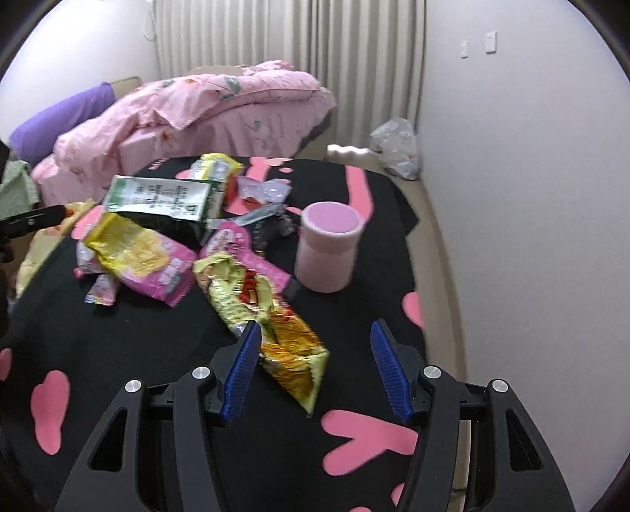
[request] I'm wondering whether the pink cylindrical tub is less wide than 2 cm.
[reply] No
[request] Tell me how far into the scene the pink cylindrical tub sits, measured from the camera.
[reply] About 19.1 cm
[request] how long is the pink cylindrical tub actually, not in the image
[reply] About 8.1 cm
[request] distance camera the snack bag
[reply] About 15.7 cm
